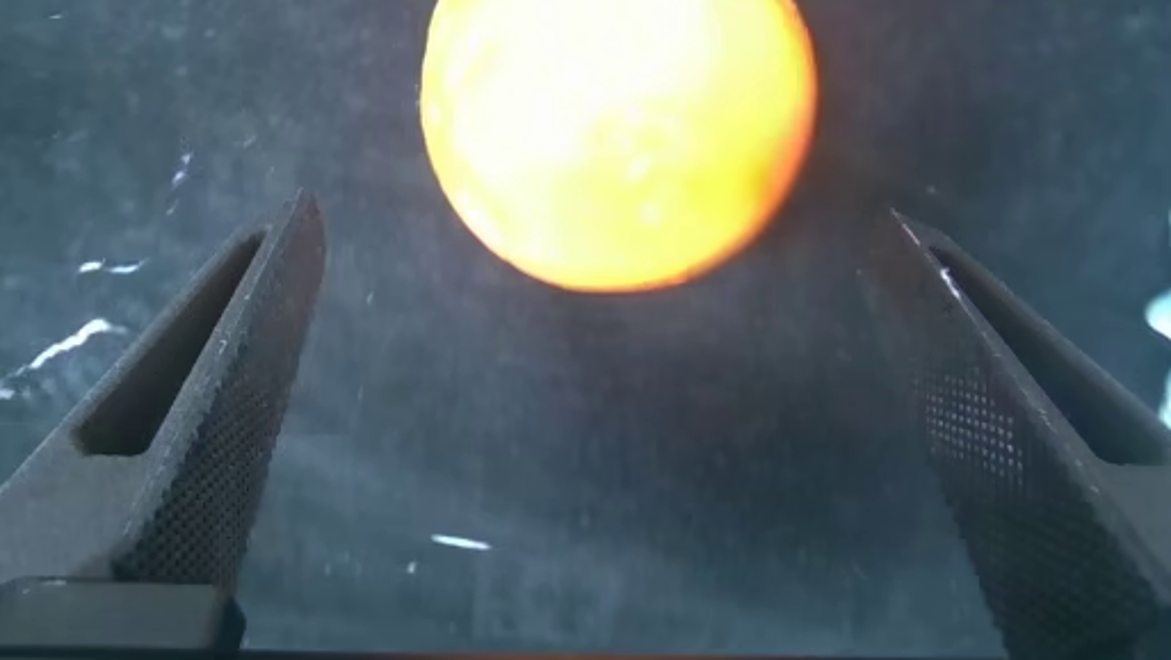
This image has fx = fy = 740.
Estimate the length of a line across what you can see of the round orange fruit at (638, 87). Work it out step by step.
Actual size ≈ 6.5 cm
Edges: (423, 87), (816, 87)
Apparent size = 816 − 423 = 393 px
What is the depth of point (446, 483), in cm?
23.6
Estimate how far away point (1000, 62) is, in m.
0.167
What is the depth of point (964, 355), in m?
0.096
